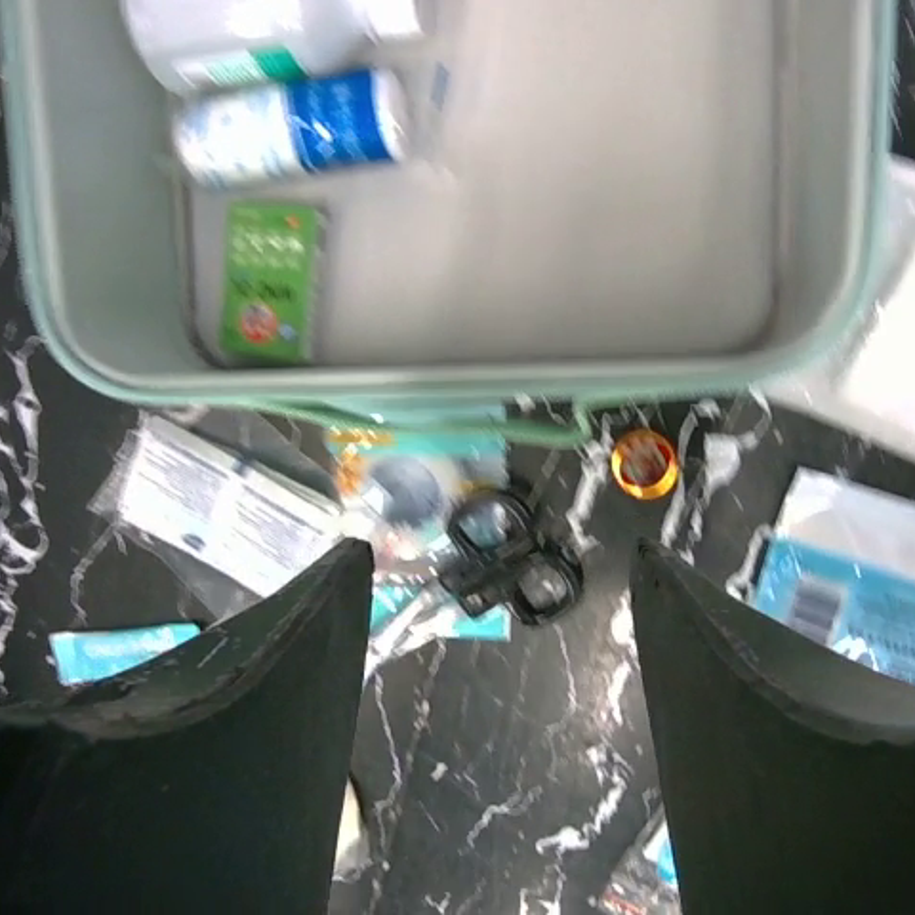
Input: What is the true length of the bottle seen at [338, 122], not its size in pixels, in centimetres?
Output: about 8.5cm
